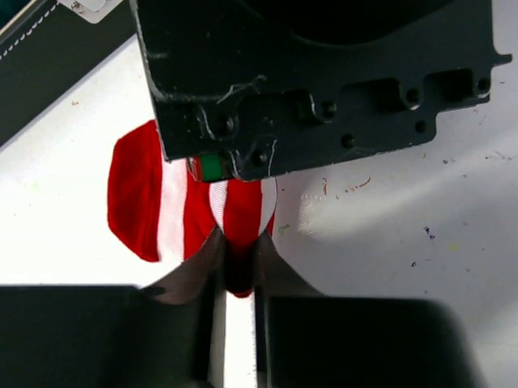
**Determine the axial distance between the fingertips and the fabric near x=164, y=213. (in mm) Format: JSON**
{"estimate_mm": 25}

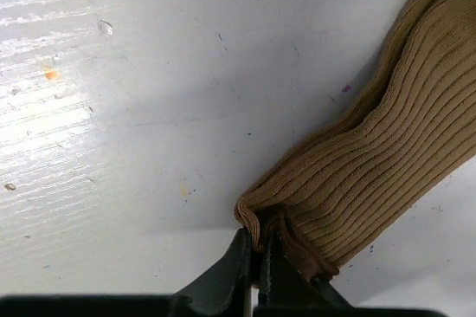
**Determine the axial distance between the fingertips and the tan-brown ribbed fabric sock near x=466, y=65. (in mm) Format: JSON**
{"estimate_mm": 43}

